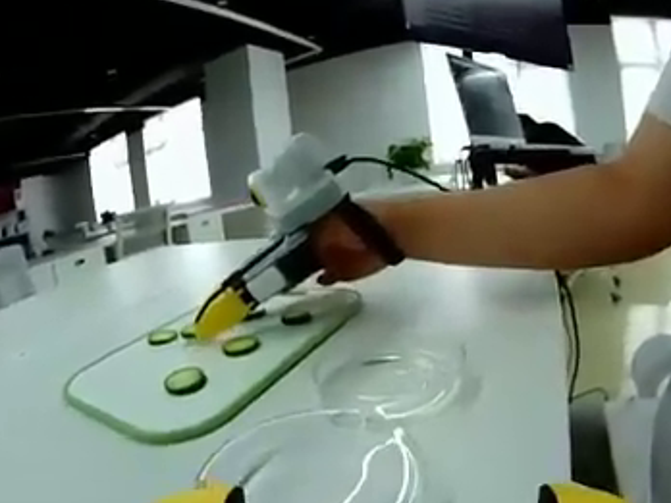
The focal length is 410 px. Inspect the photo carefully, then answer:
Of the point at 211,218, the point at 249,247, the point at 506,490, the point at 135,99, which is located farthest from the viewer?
the point at 135,99

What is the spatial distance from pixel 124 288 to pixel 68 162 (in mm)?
7066

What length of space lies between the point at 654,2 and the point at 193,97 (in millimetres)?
6119

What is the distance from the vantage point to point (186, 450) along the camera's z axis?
20.6 cm

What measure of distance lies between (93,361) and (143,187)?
647.2cm

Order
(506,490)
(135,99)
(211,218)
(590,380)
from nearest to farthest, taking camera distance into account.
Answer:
(506,490) < (590,380) < (211,218) < (135,99)

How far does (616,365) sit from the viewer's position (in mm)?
1405

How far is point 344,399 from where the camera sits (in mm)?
242

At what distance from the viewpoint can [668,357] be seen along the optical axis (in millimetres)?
339

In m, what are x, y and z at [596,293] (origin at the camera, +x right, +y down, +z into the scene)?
(1.678, 0.246, 2.240)

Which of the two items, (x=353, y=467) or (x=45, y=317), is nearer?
(x=353, y=467)

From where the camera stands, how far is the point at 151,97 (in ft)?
17.389

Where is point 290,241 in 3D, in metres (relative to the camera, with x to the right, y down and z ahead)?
(-0.039, -0.008, 0.346)

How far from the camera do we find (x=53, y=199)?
5.761 m

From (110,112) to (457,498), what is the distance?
6.900m

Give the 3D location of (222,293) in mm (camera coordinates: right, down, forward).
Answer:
(-97, 34, 338)

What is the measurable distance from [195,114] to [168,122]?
620mm

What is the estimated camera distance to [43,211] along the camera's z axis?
560.8 cm

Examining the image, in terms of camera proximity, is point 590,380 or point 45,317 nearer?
point 45,317

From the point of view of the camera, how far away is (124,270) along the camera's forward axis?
36.55 inches

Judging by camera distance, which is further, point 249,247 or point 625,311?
point 625,311

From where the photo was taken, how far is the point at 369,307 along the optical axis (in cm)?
40.6

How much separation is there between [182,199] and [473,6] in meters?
5.458
